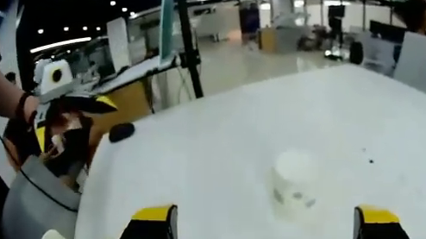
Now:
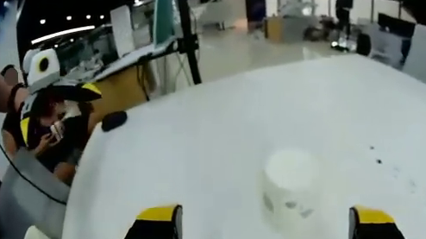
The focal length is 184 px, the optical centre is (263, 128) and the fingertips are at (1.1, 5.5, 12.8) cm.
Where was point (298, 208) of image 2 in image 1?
[301, 208]
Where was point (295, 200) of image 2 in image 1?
[299, 200]
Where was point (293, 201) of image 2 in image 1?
[298, 200]
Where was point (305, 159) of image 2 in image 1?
[304, 162]
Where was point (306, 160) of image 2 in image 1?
[305, 163]
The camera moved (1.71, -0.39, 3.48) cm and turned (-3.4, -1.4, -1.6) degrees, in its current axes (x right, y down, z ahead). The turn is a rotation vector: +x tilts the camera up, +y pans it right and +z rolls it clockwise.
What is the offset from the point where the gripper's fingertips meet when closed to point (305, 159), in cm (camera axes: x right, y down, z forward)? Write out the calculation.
Match in image 1: (304, 162)
Lens distortion: small
Corrected for the turn = (304, 162) rotated by (3.4, 1.4, 1.6) degrees = (308, 152)
Shift in y = 152 - 159 = -7 px, too small to triangulate
Depth: about 17.5 cm
Right of the camera: about 4.1 cm
Down from the camera: about 3.1 cm
Offset = (right, down, depth) - fingertips = (4.1, 3.1, 17.5) - (1.1, 5.5, 12.8) = (3.0, -2.4, 4.7) cm
Between the fingers? no
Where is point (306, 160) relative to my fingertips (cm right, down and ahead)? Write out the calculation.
Match in image 1: (305, 163)
Lens distortion: too large to triangulate
Depth: about 17.4 cm
Right of the camera: about 4.2 cm
Down from the camera: about 3.1 cm
Offset = (right, down, depth) - fingertips = (4.2, 3.1, 17.4) - (1.1, 5.5, 12.8) = (3.1, -2.4, 4.6) cm
Between the fingers? no
